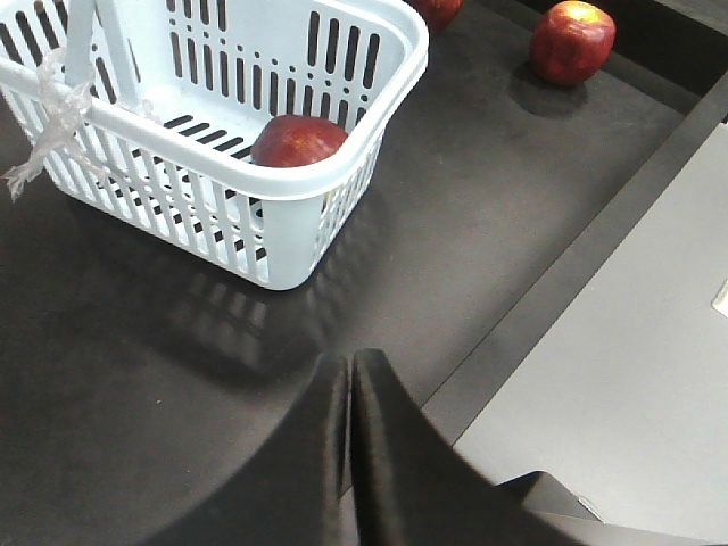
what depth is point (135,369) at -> 14.8 inches
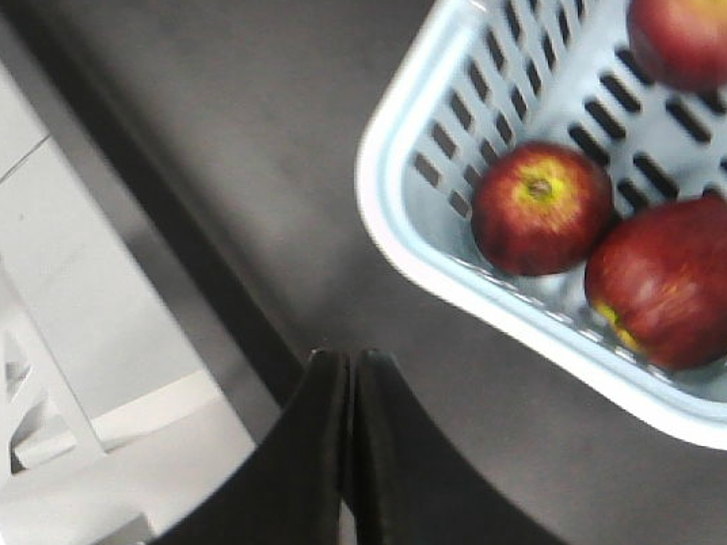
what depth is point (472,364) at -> 16.2 inches
